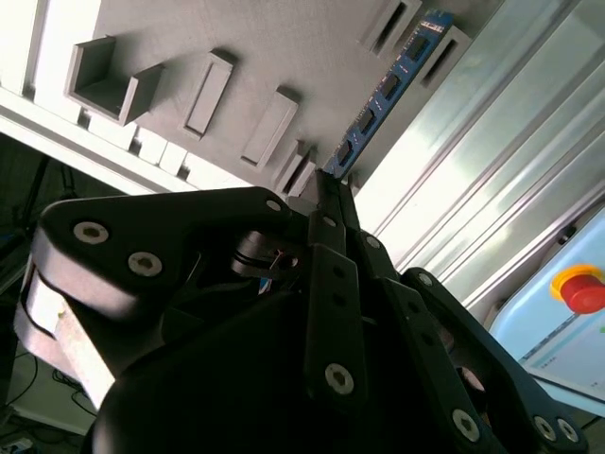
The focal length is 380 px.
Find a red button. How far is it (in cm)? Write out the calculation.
Pixel: (582, 292)
Edge pixels: (582, 275), (582, 313)
Span in pixels = 313 - 275 = 38 px
Actual span ~ 2.8 cm
Distance from the camera = focal length * actual span / span in pixels = 380 * 2.8 / 38 = 28.0 cm
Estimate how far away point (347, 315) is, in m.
0.081
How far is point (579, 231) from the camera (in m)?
0.271
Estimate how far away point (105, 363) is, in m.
0.062
